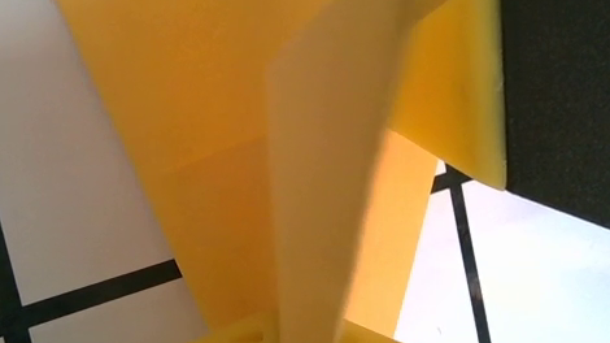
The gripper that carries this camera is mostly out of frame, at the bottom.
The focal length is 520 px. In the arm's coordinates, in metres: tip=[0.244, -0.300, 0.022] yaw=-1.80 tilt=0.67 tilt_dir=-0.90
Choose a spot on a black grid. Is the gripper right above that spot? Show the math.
Black grid: pixel (14, 318)
Where the gripper would land: (265, 315)
Gap right in the image ~ -0.046 m
Gap up in the image ~ 0.005 m
Image right, in the arm's axes = (cos(yaw), sin(yaw)) = (cos(-1.80), sin(-1.80)) = (-0.227, -0.974)
Image up, in the arm's axes = (-sin(yaw), cos(yaw)) = (0.974, -0.227)
Move = gap right * image right + gap up * image up = -0.046 * (-0.227, -0.974) + 0.005 * (0.974, -0.227) = (0.015, 0.044) m
Target = tip + move = (0.244, -0.300) + (0.015, 0.044) = (0.259, -0.256) m
Length of the move = sqrt(0.015**2 + 0.044**2) = 0.046 m
Lined up (within 0.02 m)? 0.046 >= 0.02, so no
